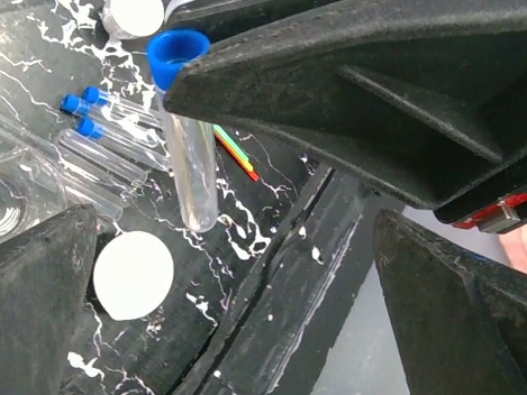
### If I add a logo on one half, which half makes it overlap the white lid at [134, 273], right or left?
left

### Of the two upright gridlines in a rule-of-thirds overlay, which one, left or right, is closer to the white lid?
left

